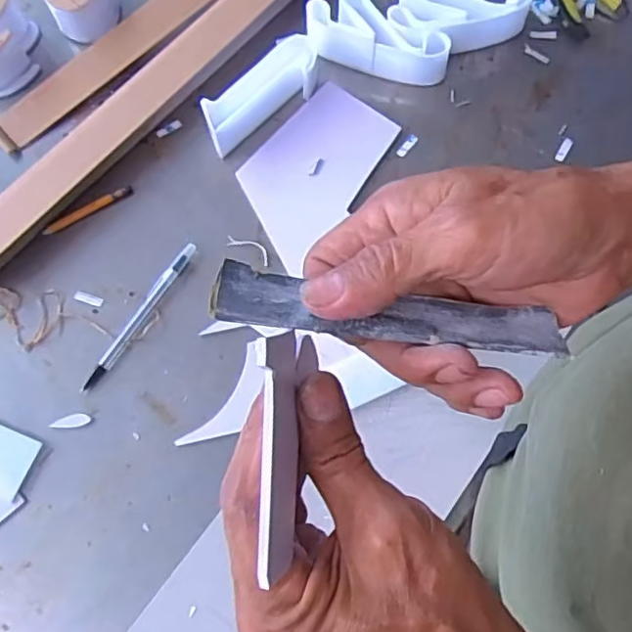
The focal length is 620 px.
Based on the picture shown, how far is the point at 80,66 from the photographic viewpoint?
1.940 feet

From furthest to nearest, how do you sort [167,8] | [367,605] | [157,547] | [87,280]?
[167,8] > [87,280] > [157,547] > [367,605]

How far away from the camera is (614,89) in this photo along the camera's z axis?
59.8 centimetres

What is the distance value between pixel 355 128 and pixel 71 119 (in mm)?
270

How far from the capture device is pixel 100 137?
1.886 ft

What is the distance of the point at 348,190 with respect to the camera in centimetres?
56.6

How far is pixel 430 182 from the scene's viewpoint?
0.778 ft

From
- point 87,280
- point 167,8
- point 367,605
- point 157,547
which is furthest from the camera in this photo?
point 167,8

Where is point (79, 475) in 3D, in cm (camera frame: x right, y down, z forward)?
(-18.7, 12.7, 49.1)

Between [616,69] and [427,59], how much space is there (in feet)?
0.642

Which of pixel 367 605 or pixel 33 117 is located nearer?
pixel 367 605

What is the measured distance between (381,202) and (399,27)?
1.307ft

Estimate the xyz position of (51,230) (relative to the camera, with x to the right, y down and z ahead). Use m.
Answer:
(-0.237, -0.077, 0.554)

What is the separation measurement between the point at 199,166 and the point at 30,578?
0.371 m

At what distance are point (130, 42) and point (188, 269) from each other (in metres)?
0.240

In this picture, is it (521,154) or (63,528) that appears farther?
(521,154)

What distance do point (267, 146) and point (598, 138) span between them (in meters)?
0.310

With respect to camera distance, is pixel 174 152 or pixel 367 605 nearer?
pixel 367 605

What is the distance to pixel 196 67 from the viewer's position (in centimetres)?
60.7

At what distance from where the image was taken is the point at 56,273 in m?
0.541

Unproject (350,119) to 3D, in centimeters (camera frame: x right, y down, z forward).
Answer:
(3.3, -18.5, 58.4)

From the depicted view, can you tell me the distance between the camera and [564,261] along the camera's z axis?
0.221 m

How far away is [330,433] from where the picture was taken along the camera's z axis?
22.7 centimetres
